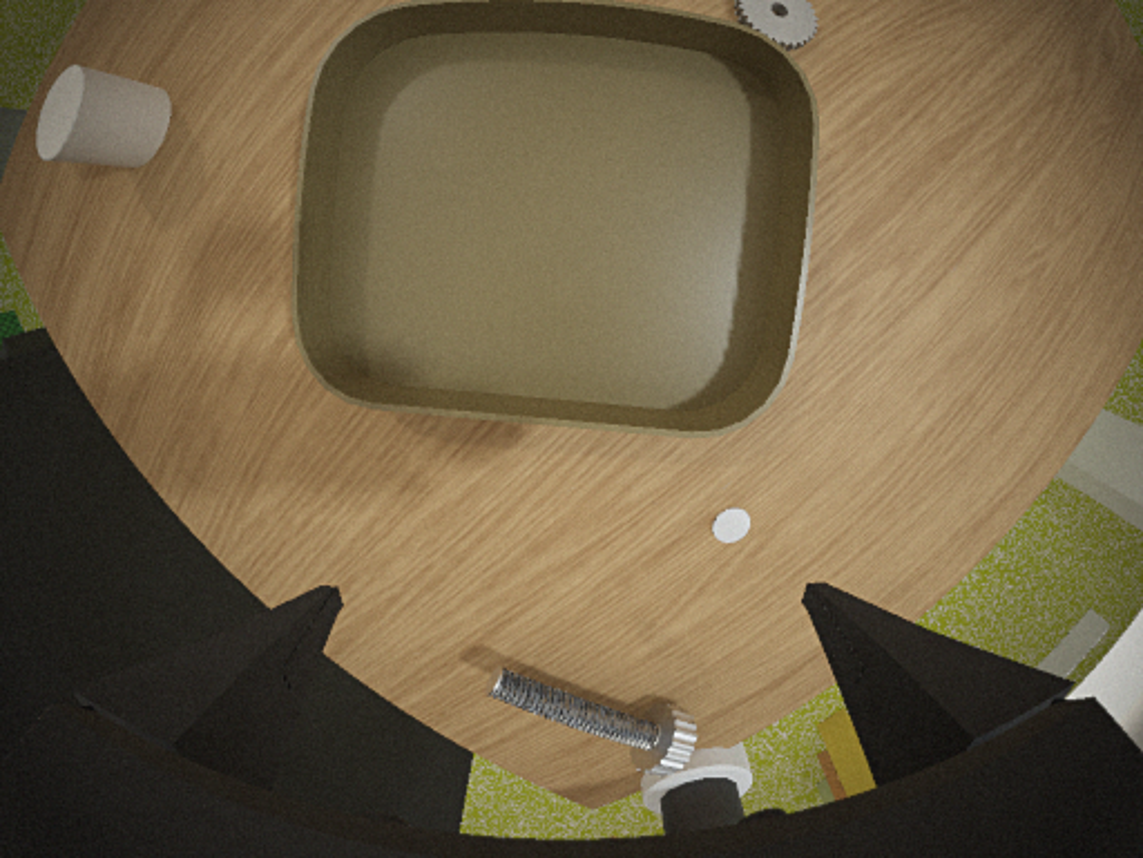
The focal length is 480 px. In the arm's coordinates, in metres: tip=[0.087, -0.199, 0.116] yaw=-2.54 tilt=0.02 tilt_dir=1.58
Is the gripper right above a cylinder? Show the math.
Cylinder: at (130, 139)
Where the gripper would land: (574, 425)
Gap right in the picture: about -0.229 m
Gap up in the picture: about 0.166 m
Picture right, in the arm's axes = (cos(yaw), sin(yaw)) = (cos(-2.54), sin(-2.54)) = (-0.824, -0.566)
Picture up, in the arm's axes = (-sin(yaw), cos(yaw)) = (0.566, -0.824)
Move = gap right * picture right + gap up * picture up = -0.229 * (-0.824, -0.566) + 0.166 * (0.566, -0.824) = (0.283, -0.007) m
New position = tip + move = (0.087, -0.199) + (0.283, -0.007) = (0.370, -0.206) m
Length of the move = sqrt(0.283^2 + (-0.007)^2) = 0.283 m
Lined up (within 0.02 m)? 0.283 >= 0.02, so no
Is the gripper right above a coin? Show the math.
Coin: at (731, 523)
Where the gripper would land: (574, 425)
Gap right in the picture: about 0.079 m
Gap up in the picture: about -0.052 m
Picture right, in the arm's axes = (cos(yaw), sin(yaw)) = (cos(-2.54), sin(-2.54)) = (-0.824, -0.566)
Picture up, in the arm's axes = (-sin(yaw), cos(yaw)) = (0.566, -0.824)
Move = gap right * picture right + gap up * picture up = 0.079 * (-0.824, -0.566) + (-0.052) * (0.566, -0.824) = (-0.095, -0.002) m
New position = tip + move = (0.087, -0.199) + (-0.095, -0.002) = (-0.008, -0.201) m
Length of the move = sqrt((-0.095)^2 + (-0.002)^2) = 0.095 m
Lined up (within 0.02 m)? 0.095 >= 0.02, so no
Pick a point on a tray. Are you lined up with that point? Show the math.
Tray: at (554, 215)
Where the gripper would land: (574, 425)
Gap right in the picture: about -0.008 m
Gap up in the picture: about 0.091 m
Picture right, in the arm's axes = (cos(yaw), sin(yaw)) = (cos(-2.54), sin(-2.54)) = (-0.824, -0.566)
Picture up, in the arm's axes = (-sin(yaw), cos(yaw)) = (0.566, -0.824)
Move = gap right * picture right + gap up * picture up = -0.008 * (-0.824, -0.566) + 0.091 * (0.566, -0.824) = (0.058, -0.070) m
New position = tip + move = (0.087, -0.199) + (0.058, -0.070) = (0.145, -0.269) m
Length of the move = sqrt(0.058^2 + (-0.070)^2) = 0.091 m
Lined up (within 0.02 m)? 0.091 >= 0.02, so no
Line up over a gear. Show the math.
Gear: at (786, 27)
Where the gripper would land: (574, 425)
Gap right in the picture: about 0.096 m
Gap up in the picture: about 0.189 m
Picture right, in the arm's axes = (cos(yaw), sin(yaw)) = (cos(-2.54), sin(-2.54)) = (-0.824, -0.566)
Picture up, in the arm's axes = (-sin(yaw), cos(yaw)) = (0.566, -0.824)
Move = gap right * picture right + gap up * picture up = 0.096 * (-0.824, -0.566) + 0.189 * (0.566, -0.824) = (0.028, -0.210) m
New position = tip + move = (0.087, -0.199) + (0.028, -0.210) = (0.115, -0.409) m
Length of the move = sqrt(0.028^2 + (-0.210)^2) = 0.212 m
Already lined up (within 0.02 m)? 0.212 >= 0.02, so no
